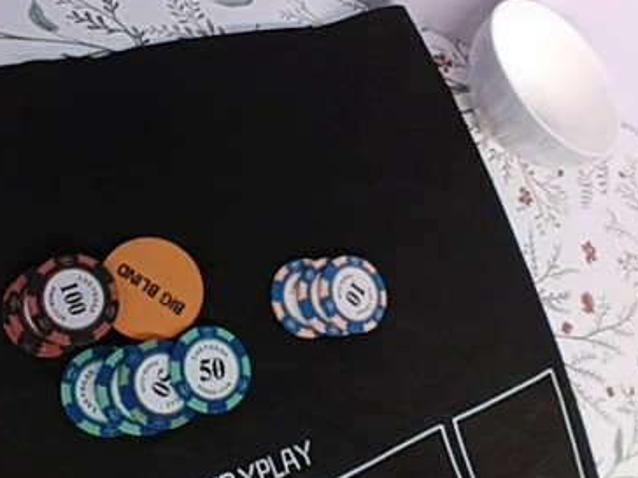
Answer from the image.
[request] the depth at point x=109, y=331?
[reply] 24.9 centimeters
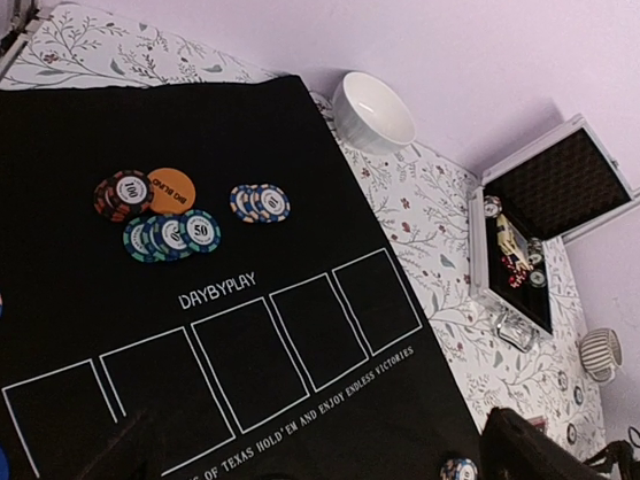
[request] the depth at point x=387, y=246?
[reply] 43.0 centimeters
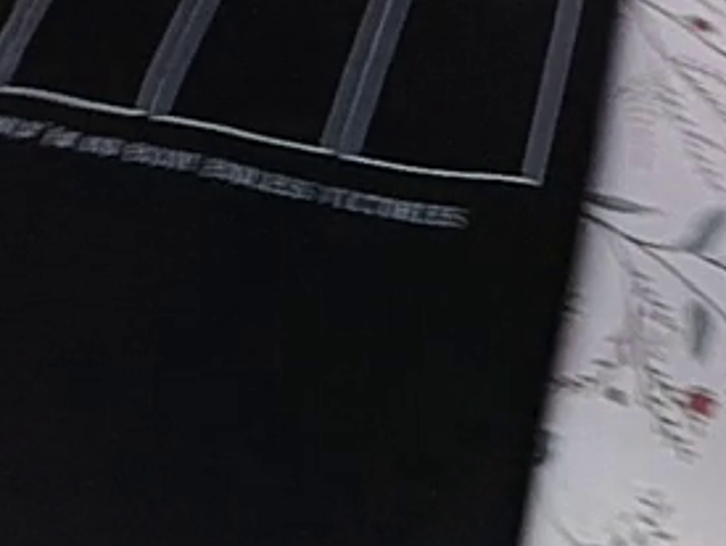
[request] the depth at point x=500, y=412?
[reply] 29.0 centimeters
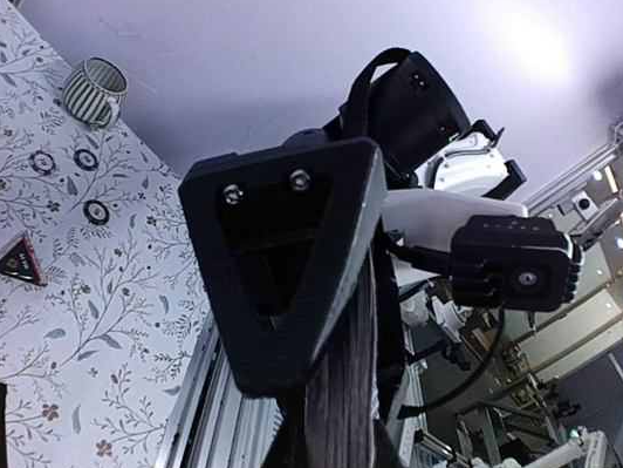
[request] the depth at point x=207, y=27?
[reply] 61.3 centimeters
